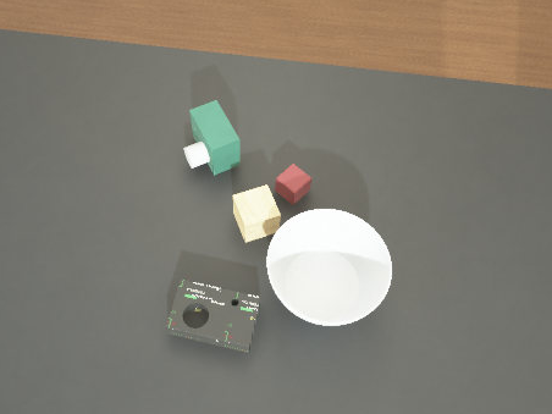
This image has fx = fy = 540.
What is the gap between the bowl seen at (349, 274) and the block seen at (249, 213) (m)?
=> Around 0.023 m
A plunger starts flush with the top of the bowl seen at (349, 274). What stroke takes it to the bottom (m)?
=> Around 0.056 m
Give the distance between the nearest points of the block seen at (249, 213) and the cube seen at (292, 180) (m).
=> Around 0.019 m
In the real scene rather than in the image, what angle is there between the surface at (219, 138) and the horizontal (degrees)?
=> Around 1 deg
